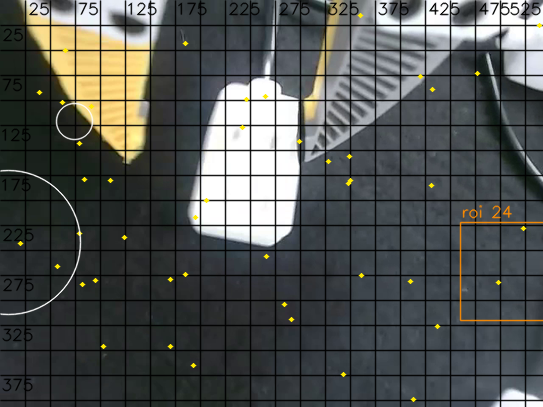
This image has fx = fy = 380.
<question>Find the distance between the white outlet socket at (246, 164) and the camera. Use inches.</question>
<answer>Roughly 4.4 inches.</answer>
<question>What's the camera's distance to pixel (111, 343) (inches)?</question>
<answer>Roughly 4.9 inches.</answer>
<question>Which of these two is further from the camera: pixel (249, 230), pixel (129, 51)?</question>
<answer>Pixel (249, 230) is further away.</answer>
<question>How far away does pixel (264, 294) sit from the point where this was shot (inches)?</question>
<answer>I'd say 5.3 inches.</answer>
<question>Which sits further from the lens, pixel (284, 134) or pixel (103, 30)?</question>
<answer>The farther one is pixel (284, 134).</answer>
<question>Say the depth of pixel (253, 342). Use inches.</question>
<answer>About 5.1 inches.</answer>
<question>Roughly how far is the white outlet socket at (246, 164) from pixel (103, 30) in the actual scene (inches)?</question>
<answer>Approximately 2.0 inches.</answer>
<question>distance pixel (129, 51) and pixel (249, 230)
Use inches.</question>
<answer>I'd say 2.1 inches.</answer>
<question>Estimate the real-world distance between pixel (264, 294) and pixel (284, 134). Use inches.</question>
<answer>2.2 inches or so.</answer>
